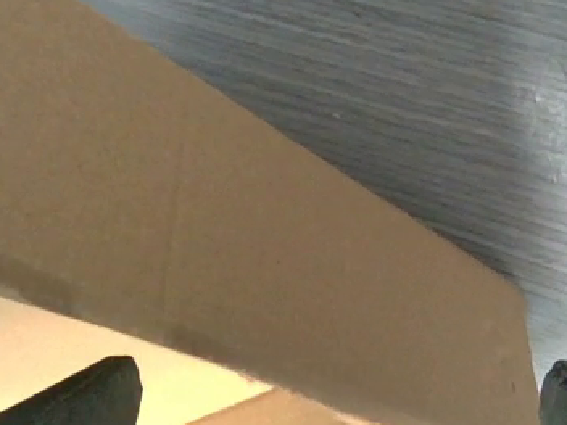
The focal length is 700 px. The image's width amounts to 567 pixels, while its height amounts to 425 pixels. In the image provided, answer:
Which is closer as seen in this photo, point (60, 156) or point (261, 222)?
point (60, 156)

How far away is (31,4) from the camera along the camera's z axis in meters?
0.131

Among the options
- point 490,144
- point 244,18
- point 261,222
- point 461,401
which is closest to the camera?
point 261,222

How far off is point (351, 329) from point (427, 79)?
93 mm

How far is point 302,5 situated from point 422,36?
0.127 ft

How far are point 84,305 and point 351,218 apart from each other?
75 mm

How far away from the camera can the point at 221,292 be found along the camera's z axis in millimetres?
126

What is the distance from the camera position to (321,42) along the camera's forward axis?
8.70 inches

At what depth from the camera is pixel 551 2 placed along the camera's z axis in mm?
185

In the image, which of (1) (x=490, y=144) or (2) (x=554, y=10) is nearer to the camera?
(2) (x=554, y=10)

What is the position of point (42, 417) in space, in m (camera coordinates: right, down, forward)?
(-0.036, 0.031, 0.106)

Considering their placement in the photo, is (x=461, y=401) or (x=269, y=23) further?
(x=269, y=23)

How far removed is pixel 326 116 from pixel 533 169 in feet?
0.225

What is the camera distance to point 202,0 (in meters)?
0.234

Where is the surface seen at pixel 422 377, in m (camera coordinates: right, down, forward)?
(0.034, 0.041, 0.166)

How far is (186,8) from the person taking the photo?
9.38 inches

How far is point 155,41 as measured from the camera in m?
0.250

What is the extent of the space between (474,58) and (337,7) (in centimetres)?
4.4

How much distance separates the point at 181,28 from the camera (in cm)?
24.3

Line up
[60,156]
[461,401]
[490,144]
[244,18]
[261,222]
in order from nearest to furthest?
[60,156] < [261,222] < [461,401] < [490,144] < [244,18]

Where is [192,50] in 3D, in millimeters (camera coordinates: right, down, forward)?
(-30, -54, 244)

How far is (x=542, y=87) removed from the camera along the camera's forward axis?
0.195 m

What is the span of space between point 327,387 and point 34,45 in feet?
0.269
